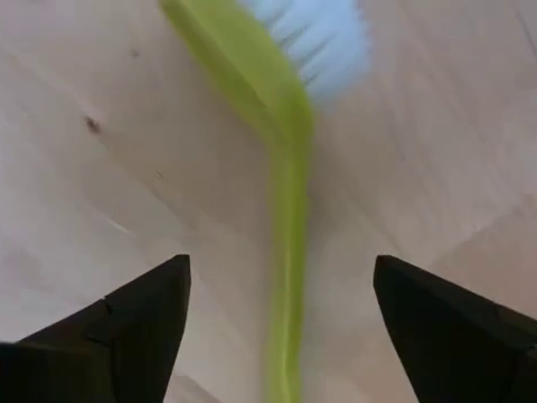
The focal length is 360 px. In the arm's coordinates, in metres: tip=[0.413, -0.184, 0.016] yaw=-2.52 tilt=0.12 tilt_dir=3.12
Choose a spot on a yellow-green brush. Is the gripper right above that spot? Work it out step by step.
Yellow-green brush: at (281, 49)
Spot straight below the gripper: (261, 237)
Error right in the image ≈ 0.005 m
Error up in the image ≈ 0.060 m
Image right, in the arm's axes = (cos(yaw), sin(yaw)) = (cos(-2.52), sin(-2.52)) = (-0.813, -0.582)
Image up, in the arm's axes = (-sin(yaw), cos(yaw)) = (0.582, -0.813)
Move = error right × image right + error up × image up = 0.005 × (-0.813, -0.582) + 0.060 × (0.582, -0.813) = (0.031, -0.052) m
Target = tip + move = (0.413, -0.184) + (0.031, -0.052) = (0.444, -0.236) m
Length of the move = √(0.031² + (-0.052)²) = 0.061 m
Lined up (within 0.02 m)? 0.061 ≥ 0.02, so no
